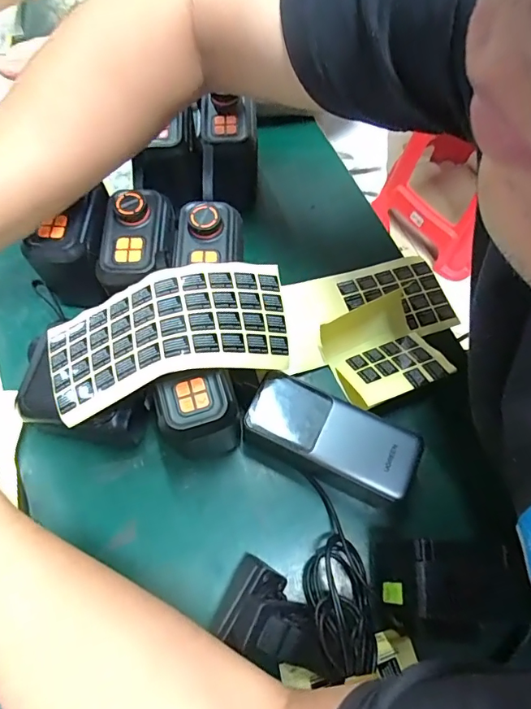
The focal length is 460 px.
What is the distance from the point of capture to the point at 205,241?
361 millimetres

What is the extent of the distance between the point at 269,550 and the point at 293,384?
0.430 ft

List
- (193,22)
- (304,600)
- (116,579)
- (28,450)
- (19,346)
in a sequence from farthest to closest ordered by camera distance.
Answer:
1. (19,346)
2. (28,450)
3. (304,600)
4. (193,22)
5. (116,579)

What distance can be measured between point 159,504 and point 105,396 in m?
0.108

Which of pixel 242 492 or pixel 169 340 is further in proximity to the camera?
pixel 242 492

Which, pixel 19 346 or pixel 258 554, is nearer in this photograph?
pixel 258 554

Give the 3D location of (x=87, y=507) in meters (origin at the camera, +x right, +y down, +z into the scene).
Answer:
(-0.142, 0.122, 0.365)

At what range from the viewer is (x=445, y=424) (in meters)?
0.373

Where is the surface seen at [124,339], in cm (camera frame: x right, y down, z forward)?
(-9.9, -1.1, 32.2)

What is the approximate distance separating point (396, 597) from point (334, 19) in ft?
1.136

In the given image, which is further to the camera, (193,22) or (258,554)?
(258,554)

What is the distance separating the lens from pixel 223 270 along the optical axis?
34.6 cm

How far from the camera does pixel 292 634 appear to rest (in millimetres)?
301

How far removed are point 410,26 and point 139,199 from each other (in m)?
0.220

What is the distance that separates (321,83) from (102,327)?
0.220 meters

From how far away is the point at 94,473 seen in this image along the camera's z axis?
376 millimetres

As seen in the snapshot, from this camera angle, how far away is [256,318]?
33.9 cm

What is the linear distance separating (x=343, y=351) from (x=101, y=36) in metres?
0.289

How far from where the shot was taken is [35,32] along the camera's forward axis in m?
0.598

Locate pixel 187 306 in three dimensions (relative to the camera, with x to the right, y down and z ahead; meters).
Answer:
(-0.055, -0.034, 0.323)

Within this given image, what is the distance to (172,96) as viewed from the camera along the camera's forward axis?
322 millimetres

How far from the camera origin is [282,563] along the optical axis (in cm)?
35.1

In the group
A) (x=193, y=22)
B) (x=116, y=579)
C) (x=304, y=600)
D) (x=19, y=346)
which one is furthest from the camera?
(x=19, y=346)
